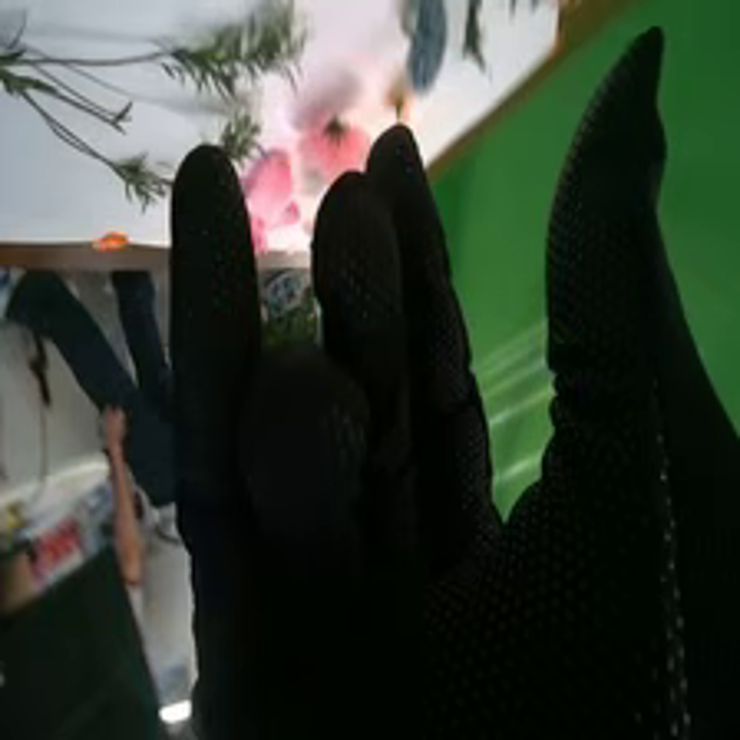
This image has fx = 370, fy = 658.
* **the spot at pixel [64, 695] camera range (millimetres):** 680
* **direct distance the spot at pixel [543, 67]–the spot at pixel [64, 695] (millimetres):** 962
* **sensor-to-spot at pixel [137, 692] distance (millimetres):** 801
